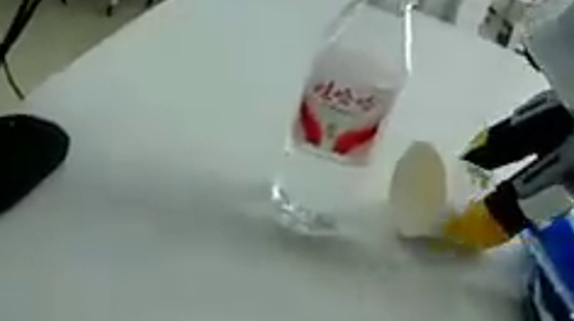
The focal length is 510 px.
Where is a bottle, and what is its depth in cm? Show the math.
Pixel: (356, 79)
Opposite edges: (307, 76), (390, 111)
Size in pixels = √((390 - 307)² + (111 - 76)²) = 90 px
Actual size ≈ 4.9 cm
Depth = focal length · actual size / size in pixels = 510 · 4.9 / 90 = 27.8 cm
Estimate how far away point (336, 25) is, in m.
0.26
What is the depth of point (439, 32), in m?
0.98
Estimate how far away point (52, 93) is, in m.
0.35
